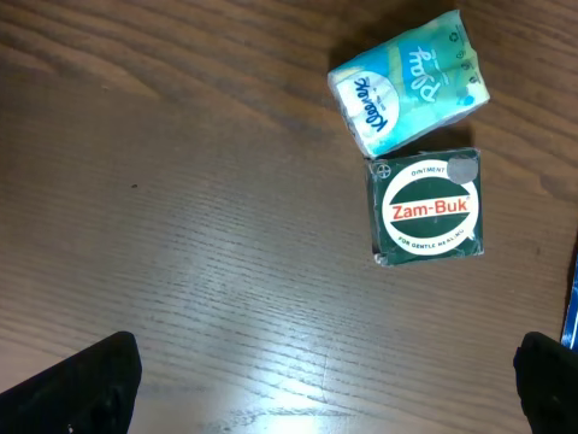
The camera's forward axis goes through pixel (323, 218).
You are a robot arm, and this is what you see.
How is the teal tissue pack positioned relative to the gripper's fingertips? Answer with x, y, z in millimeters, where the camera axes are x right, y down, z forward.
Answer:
(44, -102, 107)
